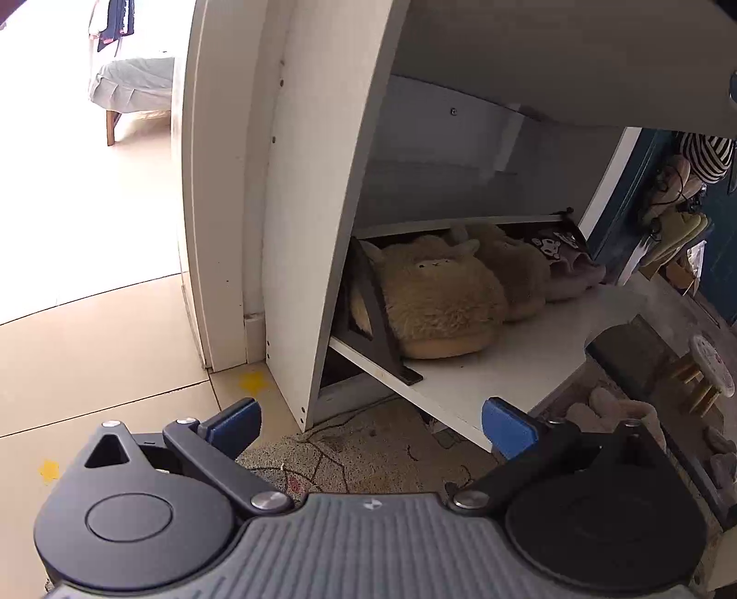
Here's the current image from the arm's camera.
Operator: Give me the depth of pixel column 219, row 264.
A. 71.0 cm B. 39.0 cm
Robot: B. 39.0 cm
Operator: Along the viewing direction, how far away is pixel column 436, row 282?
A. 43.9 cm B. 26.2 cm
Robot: B. 26.2 cm
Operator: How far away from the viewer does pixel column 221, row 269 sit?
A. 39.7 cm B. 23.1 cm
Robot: A. 39.7 cm
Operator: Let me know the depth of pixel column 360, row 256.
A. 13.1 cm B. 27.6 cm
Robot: B. 27.6 cm
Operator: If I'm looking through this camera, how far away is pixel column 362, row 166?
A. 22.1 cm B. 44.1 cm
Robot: A. 22.1 cm
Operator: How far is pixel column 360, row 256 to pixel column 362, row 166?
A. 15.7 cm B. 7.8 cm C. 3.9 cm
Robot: B. 7.8 cm
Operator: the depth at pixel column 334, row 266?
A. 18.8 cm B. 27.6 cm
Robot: B. 27.6 cm
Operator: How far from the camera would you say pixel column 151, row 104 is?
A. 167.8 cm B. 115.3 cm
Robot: B. 115.3 cm
